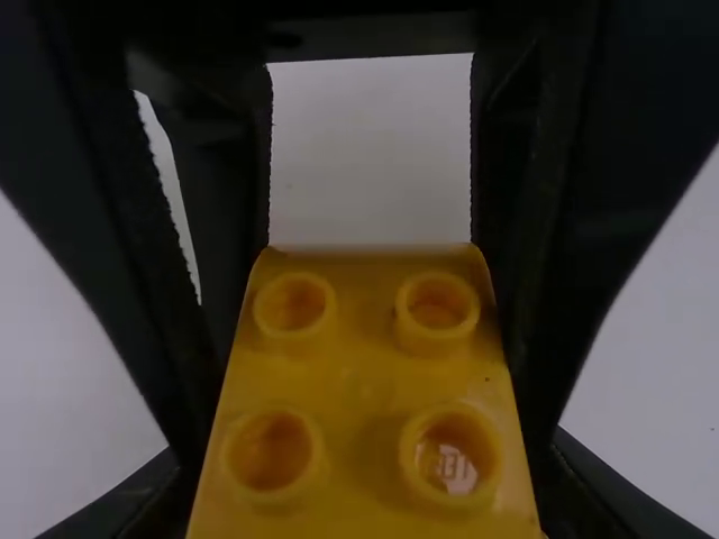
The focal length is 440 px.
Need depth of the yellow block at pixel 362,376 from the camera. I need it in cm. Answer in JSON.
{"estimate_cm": 5.9}
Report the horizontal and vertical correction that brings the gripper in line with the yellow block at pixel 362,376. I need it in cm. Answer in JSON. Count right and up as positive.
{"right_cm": -0.1, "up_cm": 3.4}
